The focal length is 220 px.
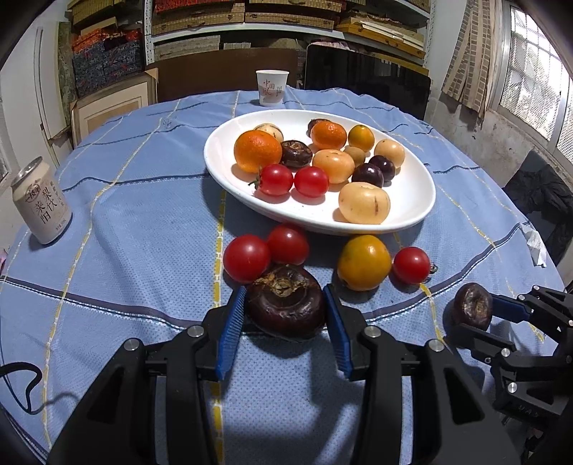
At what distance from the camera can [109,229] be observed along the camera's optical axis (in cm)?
16.4

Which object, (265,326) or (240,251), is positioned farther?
(240,251)

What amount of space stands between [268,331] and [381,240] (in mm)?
133

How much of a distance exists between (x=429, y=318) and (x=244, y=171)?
0.684 ft

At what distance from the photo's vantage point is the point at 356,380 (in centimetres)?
6.3

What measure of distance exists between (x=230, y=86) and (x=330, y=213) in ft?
4.068

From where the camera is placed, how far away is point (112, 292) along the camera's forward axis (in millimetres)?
128

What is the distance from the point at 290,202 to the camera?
193mm

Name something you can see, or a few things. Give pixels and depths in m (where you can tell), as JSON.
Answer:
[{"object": "paper cup", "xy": [272, 88], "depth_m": 0.399}, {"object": "drink can", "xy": [41, 206]}, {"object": "dark brown water chestnut", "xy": [287, 308]}, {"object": "orange-yellow fruit", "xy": [364, 263], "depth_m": 0.130}, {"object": "white plate", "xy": [412, 186], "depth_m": 0.221}]

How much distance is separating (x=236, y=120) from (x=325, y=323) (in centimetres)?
25.9

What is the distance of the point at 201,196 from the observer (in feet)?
0.676

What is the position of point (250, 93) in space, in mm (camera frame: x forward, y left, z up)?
(510, 91, 391)

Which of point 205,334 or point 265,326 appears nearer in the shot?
point 205,334

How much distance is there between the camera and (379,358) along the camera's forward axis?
6.1 centimetres

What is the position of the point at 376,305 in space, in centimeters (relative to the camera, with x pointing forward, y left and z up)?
(14.1, -6.6, -4.9)

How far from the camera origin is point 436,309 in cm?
13.6

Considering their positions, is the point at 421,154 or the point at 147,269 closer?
the point at 147,269

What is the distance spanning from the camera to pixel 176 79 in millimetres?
912
